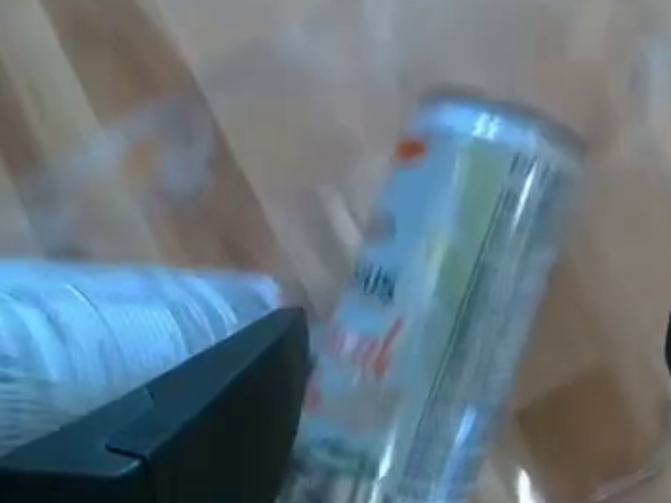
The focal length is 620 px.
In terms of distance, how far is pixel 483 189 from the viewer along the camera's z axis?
160 mm

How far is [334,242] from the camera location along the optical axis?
0.234m

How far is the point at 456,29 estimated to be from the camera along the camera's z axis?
0.225 metres

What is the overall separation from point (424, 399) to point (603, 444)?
84 mm

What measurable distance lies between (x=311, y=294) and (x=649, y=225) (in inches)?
4.90

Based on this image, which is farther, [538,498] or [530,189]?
[538,498]

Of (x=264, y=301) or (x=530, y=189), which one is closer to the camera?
(x=530, y=189)

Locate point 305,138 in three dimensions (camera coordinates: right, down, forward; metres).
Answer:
(-0.010, -0.043, 0.239)

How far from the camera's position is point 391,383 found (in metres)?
0.164

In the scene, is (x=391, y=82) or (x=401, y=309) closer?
(x=401, y=309)

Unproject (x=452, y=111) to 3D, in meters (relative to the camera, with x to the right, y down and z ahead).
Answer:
(0.033, -0.039, 0.166)

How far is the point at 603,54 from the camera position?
0.209 meters

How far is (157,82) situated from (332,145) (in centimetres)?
7.8

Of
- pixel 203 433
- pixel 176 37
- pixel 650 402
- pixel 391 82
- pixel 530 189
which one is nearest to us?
pixel 203 433

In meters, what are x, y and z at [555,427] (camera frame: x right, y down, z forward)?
(0.076, 0.061, 0.207)

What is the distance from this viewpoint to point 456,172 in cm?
16.4

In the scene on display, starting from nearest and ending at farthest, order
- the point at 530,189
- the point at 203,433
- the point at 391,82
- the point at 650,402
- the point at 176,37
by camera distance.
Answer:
the point at 203,433
the point at 530,189
the point at 650,402
the point at 391,82
the point at 176,37

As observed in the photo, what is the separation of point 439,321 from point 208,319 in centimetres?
6.5

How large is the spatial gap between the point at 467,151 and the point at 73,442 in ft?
0.404

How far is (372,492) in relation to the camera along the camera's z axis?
0.538ft

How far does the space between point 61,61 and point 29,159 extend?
42mm

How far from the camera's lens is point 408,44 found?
0.755 feet

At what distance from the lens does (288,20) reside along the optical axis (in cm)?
24.4
